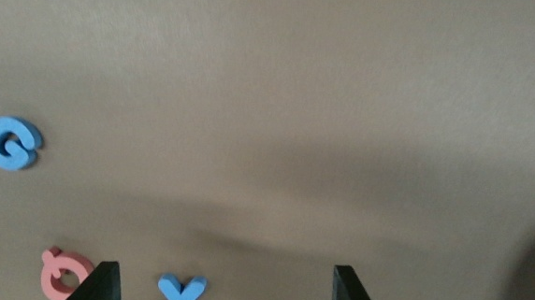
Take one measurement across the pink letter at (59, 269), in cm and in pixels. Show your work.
Real size: about 3.0 cm
Endpoints: (42, 288), (75, 253)
Size in pixels = sqrt((75 - 42)^2 + (288 - 253)^2) = 48 px
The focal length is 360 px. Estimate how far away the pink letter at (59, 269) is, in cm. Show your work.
Distance = focal length * real size / size in pixels = 360 * 3.0 / 48 = 22.5 cm
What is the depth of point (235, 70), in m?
0.21
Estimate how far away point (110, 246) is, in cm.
23.1
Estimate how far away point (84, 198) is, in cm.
22.7
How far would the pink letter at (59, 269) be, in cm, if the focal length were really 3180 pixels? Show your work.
Distance = focal length * real size / size in pixels = 3180 * 3.0 / 48 = 198.8 cm
